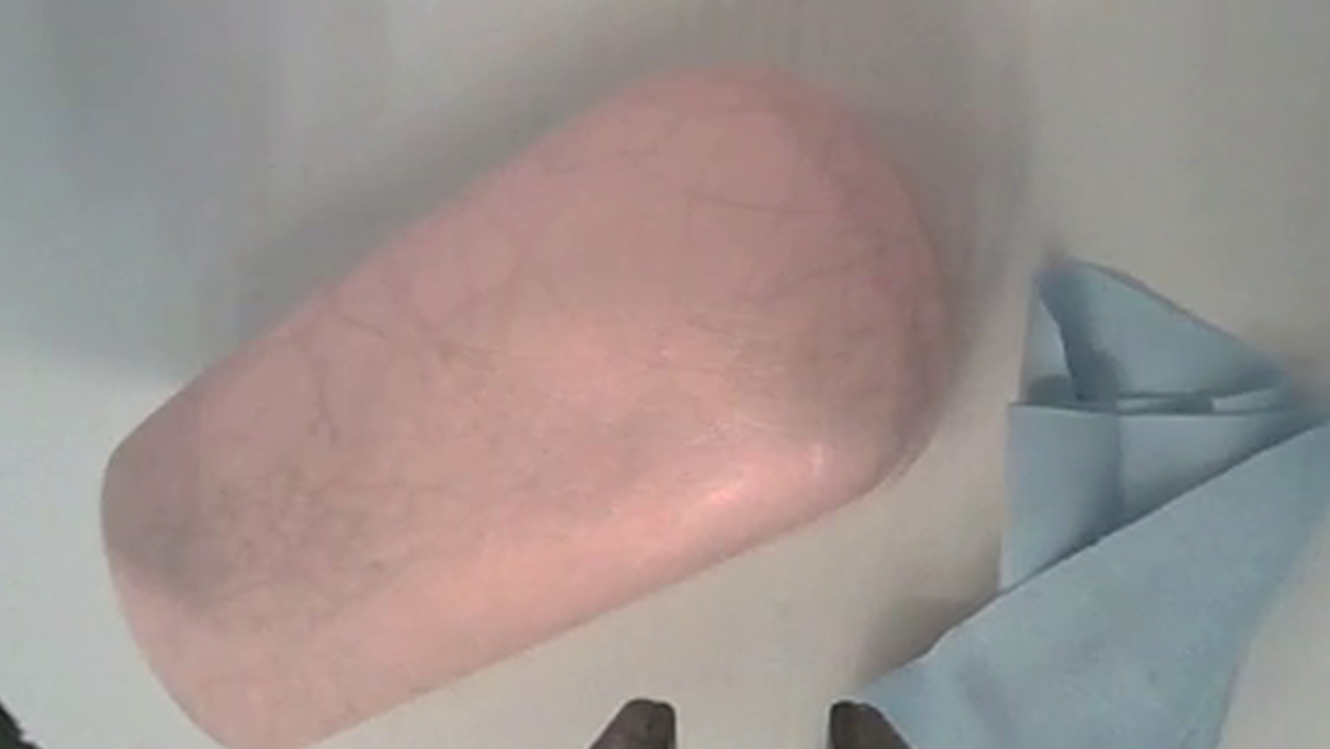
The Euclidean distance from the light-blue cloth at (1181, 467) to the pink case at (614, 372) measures 7.0 centimeters.
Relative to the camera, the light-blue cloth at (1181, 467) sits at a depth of 18.3 centimeters.
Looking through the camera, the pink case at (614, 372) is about 18.6 centimeters away.
